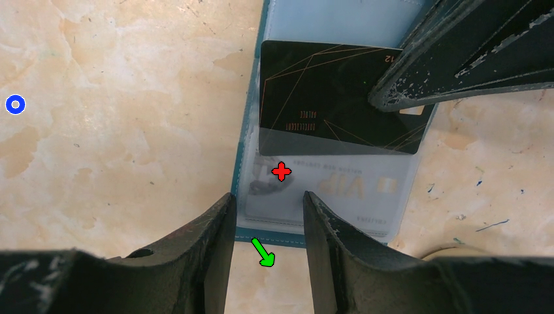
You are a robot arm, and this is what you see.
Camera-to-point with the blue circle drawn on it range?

roughly 5.1 in

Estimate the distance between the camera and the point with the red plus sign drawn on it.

roughly 5.6 in

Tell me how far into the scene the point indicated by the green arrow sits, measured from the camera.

roughly 7.1 in

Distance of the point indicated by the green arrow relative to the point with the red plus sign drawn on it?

roughly 2.8 in

